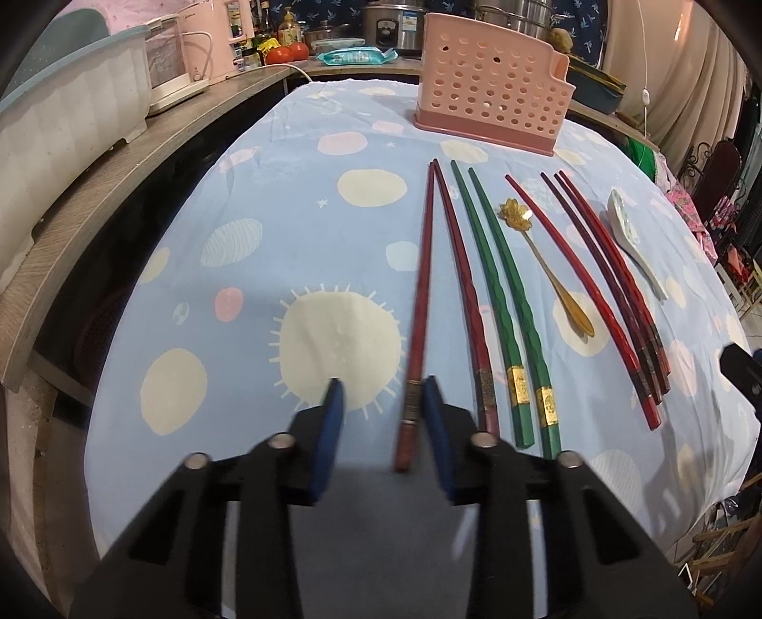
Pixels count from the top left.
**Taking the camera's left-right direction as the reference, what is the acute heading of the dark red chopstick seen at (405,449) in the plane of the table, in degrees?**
82°

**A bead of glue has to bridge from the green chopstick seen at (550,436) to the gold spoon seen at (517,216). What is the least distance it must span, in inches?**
0.6 in

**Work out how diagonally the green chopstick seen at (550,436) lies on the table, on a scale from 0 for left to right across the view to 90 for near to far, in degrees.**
84°

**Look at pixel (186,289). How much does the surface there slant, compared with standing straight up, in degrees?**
90°

